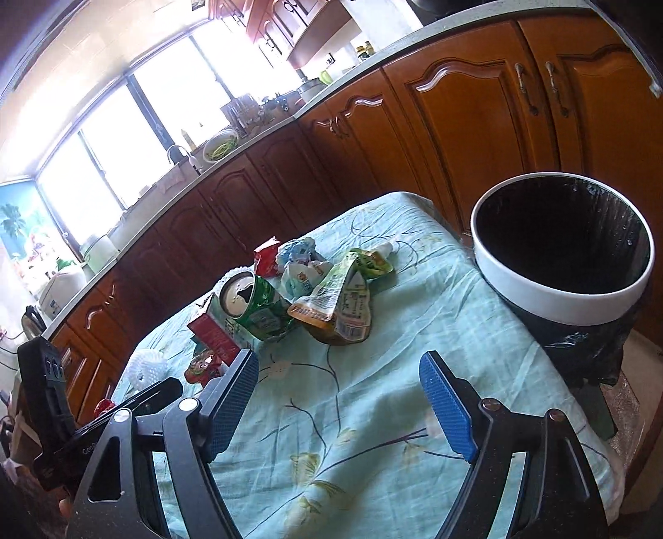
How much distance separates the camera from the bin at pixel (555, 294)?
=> 11.9cm
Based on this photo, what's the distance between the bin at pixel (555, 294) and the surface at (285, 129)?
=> 154.1cm
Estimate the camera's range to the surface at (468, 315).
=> 18.2cm
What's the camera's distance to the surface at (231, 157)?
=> 122.8cm
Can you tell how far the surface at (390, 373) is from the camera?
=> 17.9cm
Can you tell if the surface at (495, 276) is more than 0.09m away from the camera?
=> yes
